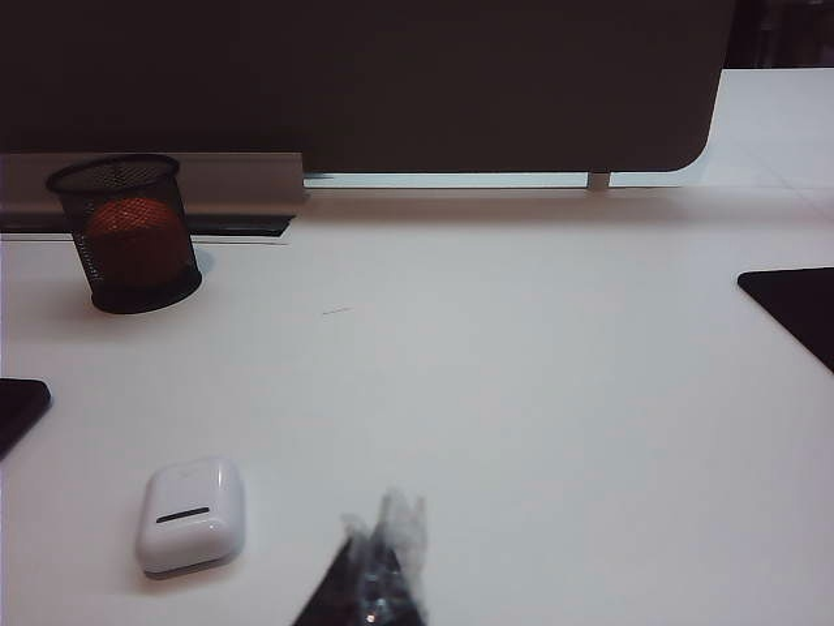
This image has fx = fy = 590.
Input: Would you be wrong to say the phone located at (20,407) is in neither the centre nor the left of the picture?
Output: yes
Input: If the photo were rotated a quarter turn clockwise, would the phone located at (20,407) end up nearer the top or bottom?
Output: top
